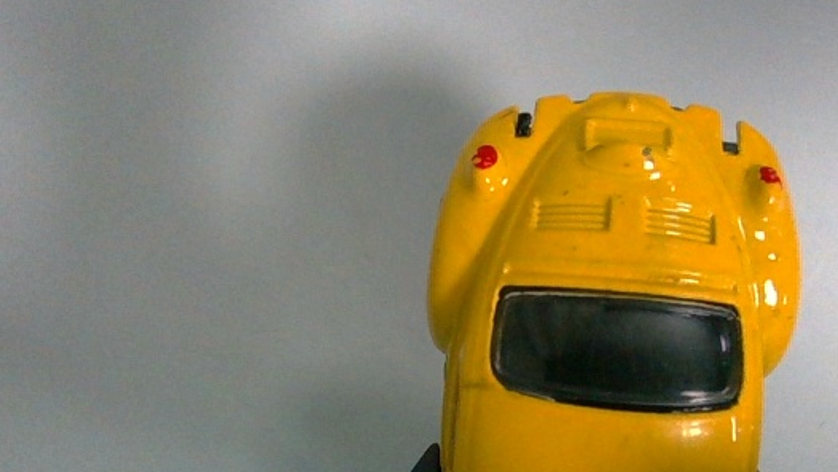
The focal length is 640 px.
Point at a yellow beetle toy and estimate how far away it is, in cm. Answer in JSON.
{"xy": [614, 386], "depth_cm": 6.9}
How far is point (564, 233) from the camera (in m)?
0.071
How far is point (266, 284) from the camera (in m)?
0.166
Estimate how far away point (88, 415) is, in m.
0.180
